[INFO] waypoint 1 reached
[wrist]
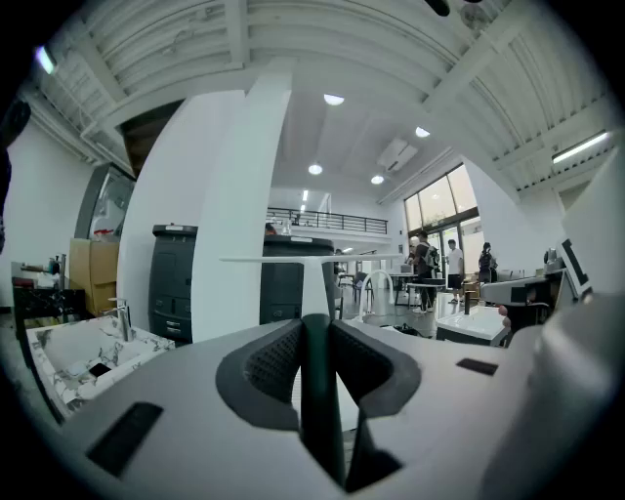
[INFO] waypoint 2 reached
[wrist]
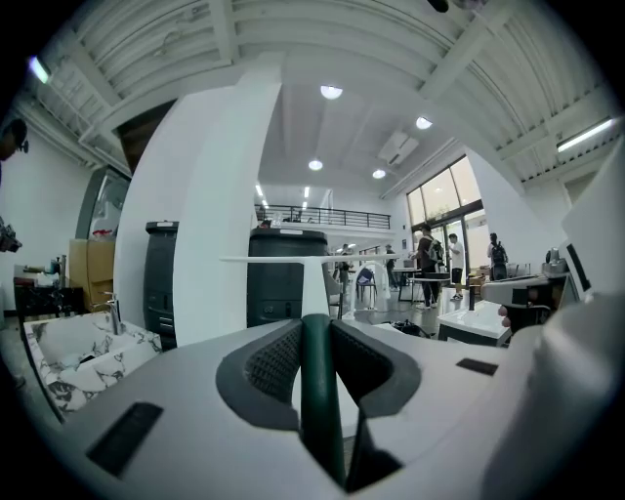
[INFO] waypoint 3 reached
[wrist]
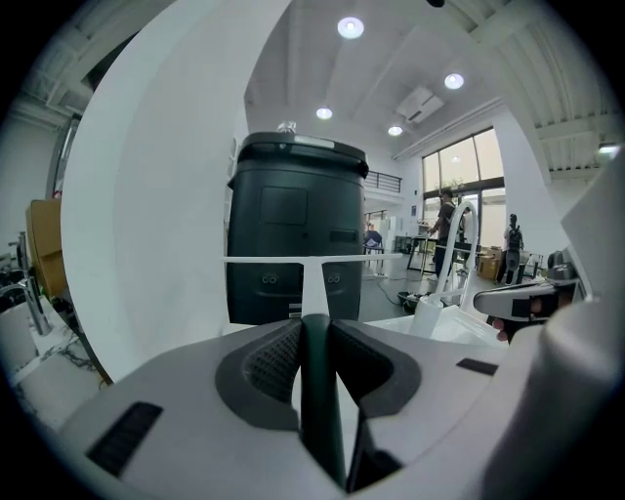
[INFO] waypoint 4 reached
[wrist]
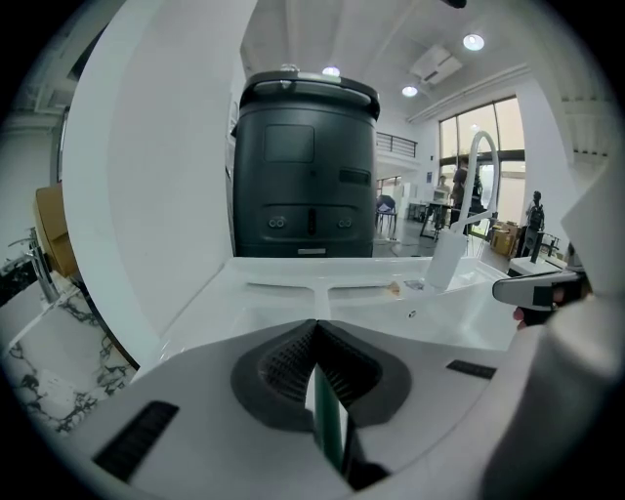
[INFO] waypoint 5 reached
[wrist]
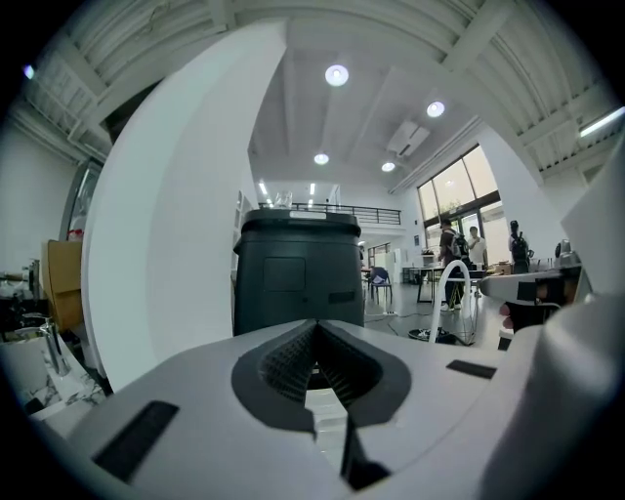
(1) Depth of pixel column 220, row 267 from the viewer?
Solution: 0.29 m.
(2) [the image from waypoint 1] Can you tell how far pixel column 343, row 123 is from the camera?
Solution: 3.75 m.
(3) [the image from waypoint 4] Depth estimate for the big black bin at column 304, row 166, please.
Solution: 0.42 m.
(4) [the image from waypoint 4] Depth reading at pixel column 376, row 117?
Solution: 0.43 m.
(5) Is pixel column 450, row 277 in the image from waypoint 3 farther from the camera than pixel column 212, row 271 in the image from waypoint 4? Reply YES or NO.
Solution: YES.
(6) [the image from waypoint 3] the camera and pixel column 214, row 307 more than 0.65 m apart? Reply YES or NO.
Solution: NO.
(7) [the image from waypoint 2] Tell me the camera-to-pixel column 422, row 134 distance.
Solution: 3.40 m.
